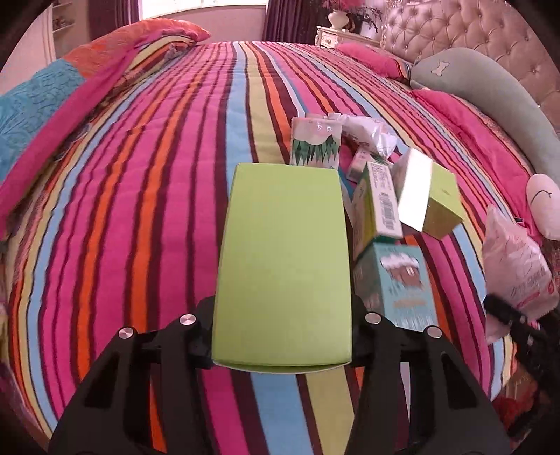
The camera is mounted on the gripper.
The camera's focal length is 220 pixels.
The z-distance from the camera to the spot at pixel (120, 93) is 38 centimetres.
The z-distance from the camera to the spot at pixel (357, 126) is 23 centimetres.
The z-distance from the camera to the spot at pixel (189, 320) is 7 centimetres.
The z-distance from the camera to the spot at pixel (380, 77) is 66 centimetres.
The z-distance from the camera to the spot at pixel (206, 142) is 26 centimetres.
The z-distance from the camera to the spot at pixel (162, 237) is 18 centimetres.
